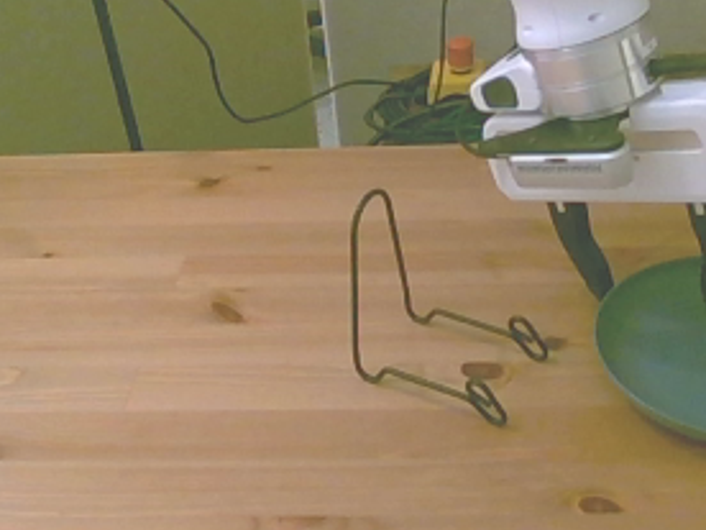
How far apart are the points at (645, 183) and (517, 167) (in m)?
0.10
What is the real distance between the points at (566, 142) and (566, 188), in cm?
3.6
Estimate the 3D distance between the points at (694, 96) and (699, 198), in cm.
7.2
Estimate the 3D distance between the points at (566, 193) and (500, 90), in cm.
9.0
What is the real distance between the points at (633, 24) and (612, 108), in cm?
5.3
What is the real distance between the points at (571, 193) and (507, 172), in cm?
5.2
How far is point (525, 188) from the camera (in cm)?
72.8
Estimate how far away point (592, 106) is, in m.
0.63
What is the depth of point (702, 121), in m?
0.61
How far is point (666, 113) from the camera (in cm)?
62.6
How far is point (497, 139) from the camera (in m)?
0.71
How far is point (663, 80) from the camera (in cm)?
63.2
